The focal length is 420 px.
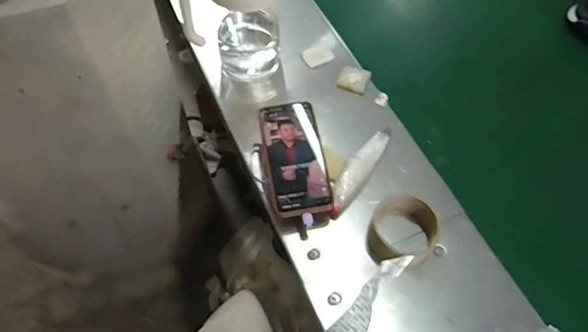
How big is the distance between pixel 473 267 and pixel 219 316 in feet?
1.178

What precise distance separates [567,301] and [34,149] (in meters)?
0.799

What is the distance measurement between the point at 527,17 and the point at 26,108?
891 millimetres

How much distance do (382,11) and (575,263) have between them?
0.629 meters

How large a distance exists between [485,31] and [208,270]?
2.930 ft

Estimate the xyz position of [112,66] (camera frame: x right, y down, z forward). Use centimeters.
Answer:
(-26.1, -14.3, 60.3)

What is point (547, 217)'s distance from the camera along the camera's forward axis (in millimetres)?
642

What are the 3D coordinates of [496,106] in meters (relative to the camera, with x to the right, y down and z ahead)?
(0.377, -0.110, 0.780)

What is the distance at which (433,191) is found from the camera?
577 mm

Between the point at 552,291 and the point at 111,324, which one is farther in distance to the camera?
the point at 111,324

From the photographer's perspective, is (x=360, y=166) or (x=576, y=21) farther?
(x=576, y=21)

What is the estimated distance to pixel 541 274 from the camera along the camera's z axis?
0.599 m

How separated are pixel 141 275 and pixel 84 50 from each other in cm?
69.6

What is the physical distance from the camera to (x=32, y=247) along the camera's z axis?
2.842ft

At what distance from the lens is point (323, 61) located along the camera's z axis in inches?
27.00

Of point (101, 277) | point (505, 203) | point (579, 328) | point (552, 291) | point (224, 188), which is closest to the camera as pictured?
point (579, 328)

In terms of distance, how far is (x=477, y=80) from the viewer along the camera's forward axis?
0.818m

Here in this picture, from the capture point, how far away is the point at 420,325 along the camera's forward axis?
0.497 meters

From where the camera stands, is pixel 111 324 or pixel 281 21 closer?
pixel 281 21

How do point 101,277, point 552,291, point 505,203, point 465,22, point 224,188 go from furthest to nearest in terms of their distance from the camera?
point 224,188 → point 101,277 → point 465,22 → point 505,203 → point 552,291

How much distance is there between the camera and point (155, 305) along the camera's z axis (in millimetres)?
1094

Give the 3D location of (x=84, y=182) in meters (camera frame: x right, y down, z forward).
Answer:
(-0.380, 0.029, 0.760)

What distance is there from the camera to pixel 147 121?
742 millimetres
